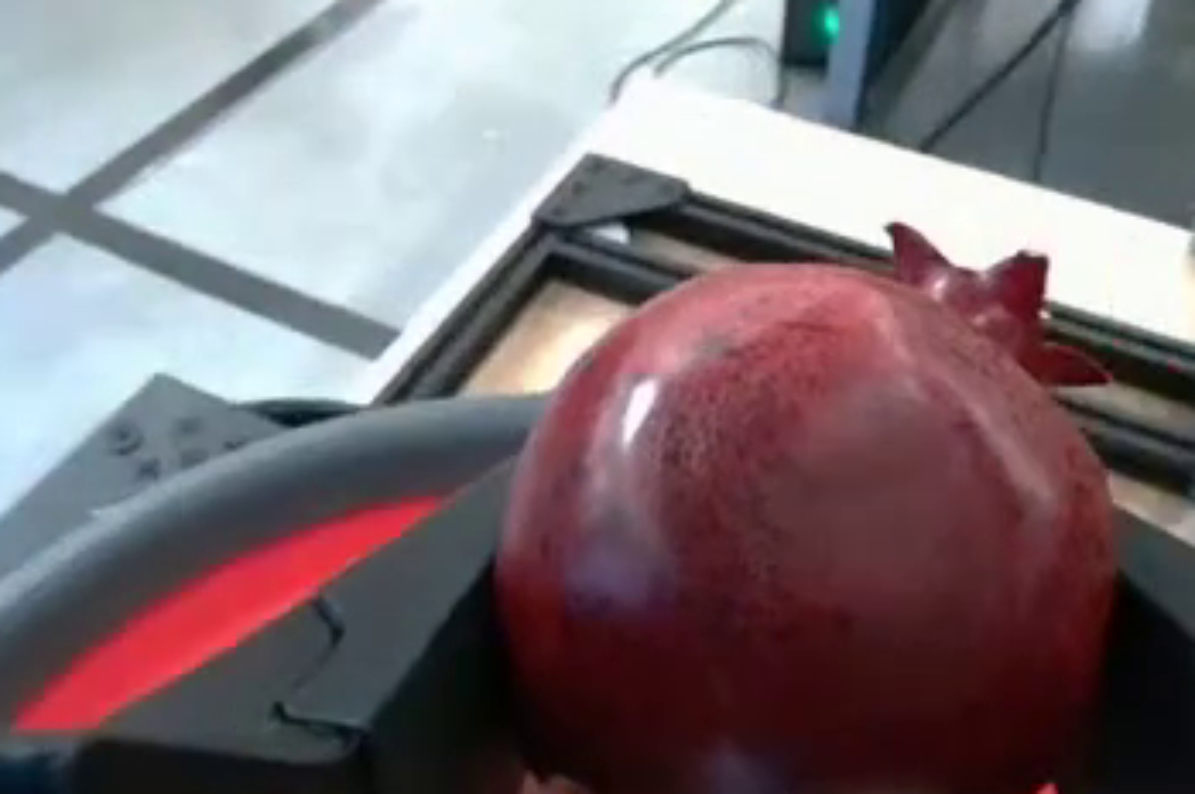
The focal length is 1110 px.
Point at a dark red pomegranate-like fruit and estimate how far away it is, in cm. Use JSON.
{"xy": [806, 569], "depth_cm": 7.2}
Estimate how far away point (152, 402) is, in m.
0.309
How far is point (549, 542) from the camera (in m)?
0.078
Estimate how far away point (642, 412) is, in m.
0.079
